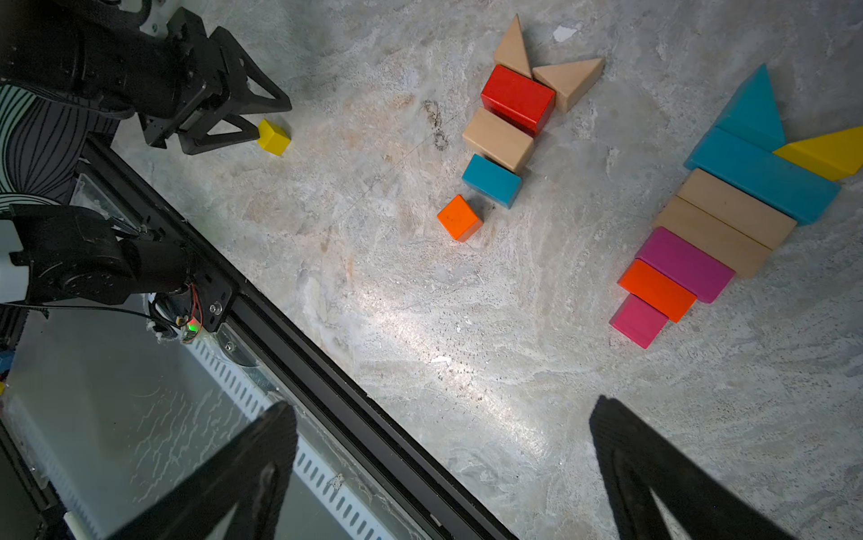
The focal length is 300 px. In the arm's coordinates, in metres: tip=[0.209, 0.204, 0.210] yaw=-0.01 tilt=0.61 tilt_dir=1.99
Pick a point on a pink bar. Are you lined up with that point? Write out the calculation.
Pink bar: at (684, 264)
Going straight down, the gripper lands at: (501, 342)
Error right in the picture ~ 0.145 m
Error up in the picture ~ 0.065 m
Picture right, in the arm's axes = (cos(yaw), sin(yaw)) = (cos(-0.01), sin(-0.01)) = (1.000, -0.010)
Picture up, in the arm's axes = (-sin(yaw), cos(yaw)) = (0.010, 1.000)
Move = error right * picture right + error up * picture up = 0.145 * (1.000, -0.010) + 0.065 * (0.010, 1.000) = (0.146, 0.064) m
Goal = tip + move = (0.209, 0.204) + (0.146, 0.064) = (0.355, 0.268) m
Length of the move = sqrt(0.146**2 + 0.064**2) = 0.159 m
Lined up (within 0.02 m)? 0.159 >= 0.02, so no
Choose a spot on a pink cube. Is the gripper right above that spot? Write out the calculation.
Pink cube: at (637, 320)
Going straight down, the gripper lands at: (501, 342)
Error right in the picture ~ 0.112 m
Error up in the picture ~ 0.023 m
Picture right, in the arm's axes = (cos(yaw), sin(yaw)) = (cos(-0.01), sin(-0.01)) = (1.000, -0.010)
Picture up, in the arm's axes = (-sin(yaw), cos(yaw)) = (0.010, 1.000)
Move = error right * picture right + error up * picture up = 0.112 * (1.000, -0.010) + 0.023 * (0.010, 1.000) = (0.112, 0.022) m
Goal = tip + move = (0.209, 0.204) + (0.112, 0.022) = (0.321, 0.226) m
Length of the move = sqrt(0.112**2 + 0.022**2) = 0.114 m
Lined up (within 0.02 m)? 0.114 >= 0.02, so no
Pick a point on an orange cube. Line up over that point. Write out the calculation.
Orange cube: at (459, 218)
Going straight down, the gripper lands at: (501, 342)
Error right in the picture ~ -0.037 m
Error up in the picture ~ 0.111 m
Picture right, in the arm's axes = (cos(yaw), sin(yaw)) = (cos(-0.01), sin(-0.01)) = (1.000, -0.010)
Picture up, in the arm's axes = (-sin(yaw), cos(yaw)) = (0.010, 1.000)
Move = error right * picture right + error up * picture up = -0.037 * (1.000, -0.010) + 0.111 * (0.010, 1.000) = (-0.036, 0.111) m
Goal = tip + move = (0.209, 0.204) + (-0.036, 0.111) = (0.173, 0.315) m
Length of the move = sqrt((-0.036)**2 + 0.111**2) = 0.117 m
Lined up already (within 0.02 m)? 0.117 >= 0.02, so no
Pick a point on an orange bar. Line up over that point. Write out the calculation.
Orange bar: at (656, 290)
Going straight down, the gripper lands at: (501, 342)
Error right in the picture ~ 0.127 m
Error up in the picture ~ 0.045 m
Picture right, in the arm's axes = (cos(yaw), sin(yaw)) = (cos(-0.01), sin(-0.01)) = (1.000, -0.010)
Picture up, in the arm's axes = (-sin(yaw), cos(yaw)) = (0.010, 1.000)
Move = error right * picture right + error up * picture up = 0.127 * (1.000, -0.010) + 0.045 * (0.010, 1.000) = (0.127, 0.044) m
Goal = tip + move = (0.209, 0.204) + (0.127, 0.044) = (0.336, 0.248) m
Length of the move = sqrt(0.127**2 + 0.044**2) = 0.134 m
Lined up already (within 0.02 m)? 0.134 >= 0.02, so no
